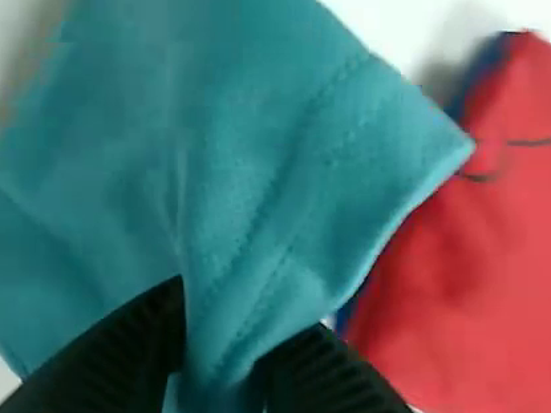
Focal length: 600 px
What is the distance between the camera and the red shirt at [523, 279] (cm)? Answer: 22.9 cm
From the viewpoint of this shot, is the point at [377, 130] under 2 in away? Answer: no
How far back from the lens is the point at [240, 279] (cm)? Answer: 11.5 cm
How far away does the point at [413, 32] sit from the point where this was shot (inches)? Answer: 9.6 in
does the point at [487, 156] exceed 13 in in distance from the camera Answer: no
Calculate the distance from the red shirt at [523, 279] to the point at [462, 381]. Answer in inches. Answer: 1.7 in
